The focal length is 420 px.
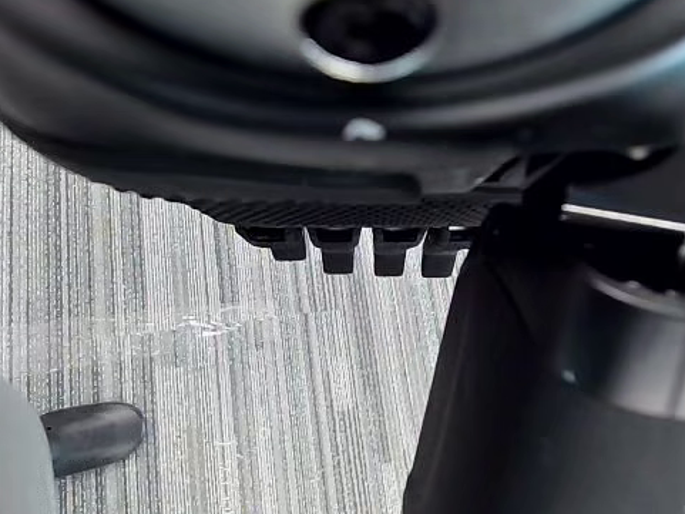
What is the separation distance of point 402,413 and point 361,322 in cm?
14.9

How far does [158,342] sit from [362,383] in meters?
0.284

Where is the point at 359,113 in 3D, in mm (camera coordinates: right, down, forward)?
(2, -17, 51)

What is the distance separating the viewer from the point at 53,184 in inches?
24.23

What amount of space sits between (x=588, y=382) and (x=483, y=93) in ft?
0.110

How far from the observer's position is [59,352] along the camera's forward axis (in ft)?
1.837

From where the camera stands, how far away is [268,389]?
1.950ft

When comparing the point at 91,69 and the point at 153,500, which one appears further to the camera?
the point at 153,500

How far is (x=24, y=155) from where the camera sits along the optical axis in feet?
2.039

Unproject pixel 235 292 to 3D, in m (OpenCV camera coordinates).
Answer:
(-0.150, 0.051, 0.613)

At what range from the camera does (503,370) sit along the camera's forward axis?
0.048m

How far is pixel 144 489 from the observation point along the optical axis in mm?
537

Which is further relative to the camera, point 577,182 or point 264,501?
point 264,501

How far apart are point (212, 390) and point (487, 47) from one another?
23.79 inches

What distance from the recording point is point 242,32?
48 millimetres

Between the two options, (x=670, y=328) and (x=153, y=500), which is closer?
(x=670, y=328)

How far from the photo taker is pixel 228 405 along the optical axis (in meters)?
0.582

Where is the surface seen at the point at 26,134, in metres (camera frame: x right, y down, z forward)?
(-0.040, -0.015, 0.058)

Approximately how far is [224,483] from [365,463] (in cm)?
19.1

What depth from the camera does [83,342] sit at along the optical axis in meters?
0.565

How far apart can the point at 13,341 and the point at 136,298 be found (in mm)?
145
